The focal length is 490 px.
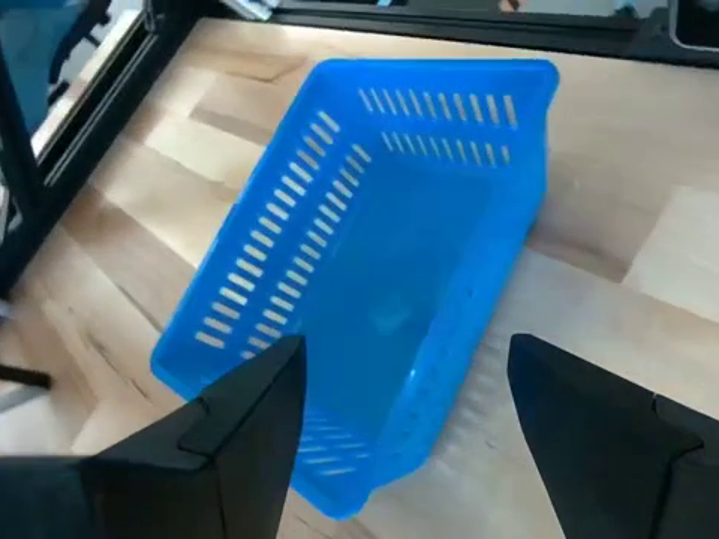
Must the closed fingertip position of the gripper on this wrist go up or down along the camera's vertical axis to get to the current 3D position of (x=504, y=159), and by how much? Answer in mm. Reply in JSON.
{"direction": "up", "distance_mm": 65}

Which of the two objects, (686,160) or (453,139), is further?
(453,139)

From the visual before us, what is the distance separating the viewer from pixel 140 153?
40.6 centimetres

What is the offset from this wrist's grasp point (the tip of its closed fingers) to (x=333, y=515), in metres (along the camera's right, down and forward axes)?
(-0.020, 0.047, 0.022)

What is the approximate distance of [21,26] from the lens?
419mm

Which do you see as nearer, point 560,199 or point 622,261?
point 622,261

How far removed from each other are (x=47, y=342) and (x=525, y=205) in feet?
1.160

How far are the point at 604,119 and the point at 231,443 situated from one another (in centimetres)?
20.0

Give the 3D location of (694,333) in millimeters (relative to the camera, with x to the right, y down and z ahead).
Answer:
(108, 20, 152)

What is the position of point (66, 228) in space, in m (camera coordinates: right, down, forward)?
(-0.252, -0.035, 0.421)

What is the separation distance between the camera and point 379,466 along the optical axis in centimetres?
14.0

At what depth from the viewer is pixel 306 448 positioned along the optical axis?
16.7 centimetres

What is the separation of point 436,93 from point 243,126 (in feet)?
0.625

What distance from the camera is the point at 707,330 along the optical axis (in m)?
0.150

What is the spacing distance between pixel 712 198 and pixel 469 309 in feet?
0.309

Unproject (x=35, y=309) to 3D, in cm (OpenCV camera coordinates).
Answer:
(-26.0, 3.2, 39.2)

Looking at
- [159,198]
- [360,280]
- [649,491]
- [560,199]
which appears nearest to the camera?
[649,491]

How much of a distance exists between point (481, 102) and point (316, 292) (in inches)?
4.57

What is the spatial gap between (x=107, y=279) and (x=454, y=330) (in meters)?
0.288

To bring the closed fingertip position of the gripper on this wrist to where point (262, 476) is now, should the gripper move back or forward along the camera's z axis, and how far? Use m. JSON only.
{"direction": "back", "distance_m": 0.035}

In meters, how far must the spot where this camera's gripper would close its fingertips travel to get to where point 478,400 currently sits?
0.082

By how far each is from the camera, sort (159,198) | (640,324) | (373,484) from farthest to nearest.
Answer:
(159,198), (640,324), (373,484)

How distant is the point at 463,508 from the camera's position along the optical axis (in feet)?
0.547

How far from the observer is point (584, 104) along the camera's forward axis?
0.677ft

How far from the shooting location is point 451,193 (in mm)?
222

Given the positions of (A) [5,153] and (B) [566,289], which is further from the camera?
(A) [5,153]

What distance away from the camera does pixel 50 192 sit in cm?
42.3
